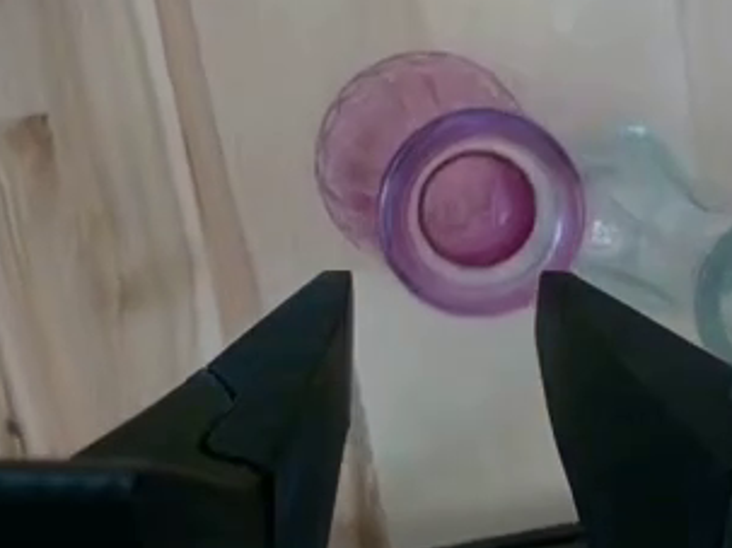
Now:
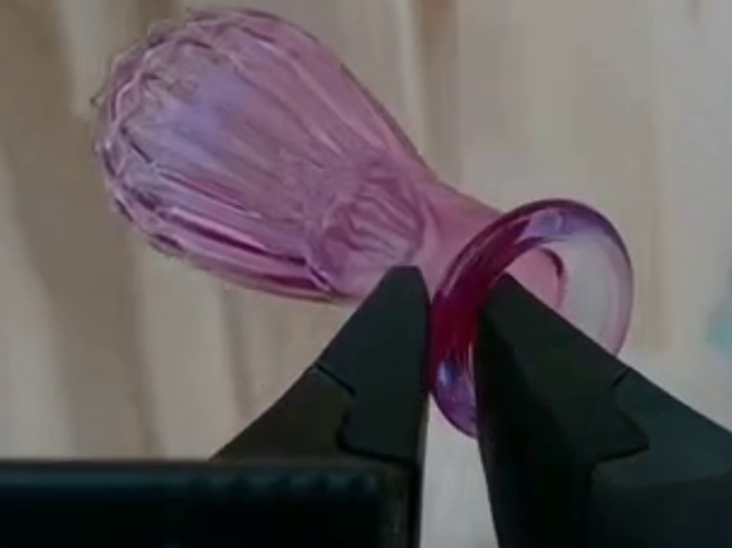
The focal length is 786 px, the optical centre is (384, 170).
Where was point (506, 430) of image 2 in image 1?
on the gripper
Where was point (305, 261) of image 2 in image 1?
moved
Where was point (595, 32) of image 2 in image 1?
out of view
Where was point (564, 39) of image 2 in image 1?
out of view
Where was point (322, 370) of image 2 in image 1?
on the gripper
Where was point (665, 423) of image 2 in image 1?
on the gripper
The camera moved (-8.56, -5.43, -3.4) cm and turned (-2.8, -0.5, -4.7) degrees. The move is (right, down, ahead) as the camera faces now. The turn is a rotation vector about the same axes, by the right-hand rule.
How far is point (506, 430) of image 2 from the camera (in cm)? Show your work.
In image 1: it moves with the camera, so can't triangulate
Depth by eye ~ 7.8 cm
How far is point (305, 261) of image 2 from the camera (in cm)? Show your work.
In image 1: it moved, so can't triangulate
Depth by eye ~ 13.4 cm
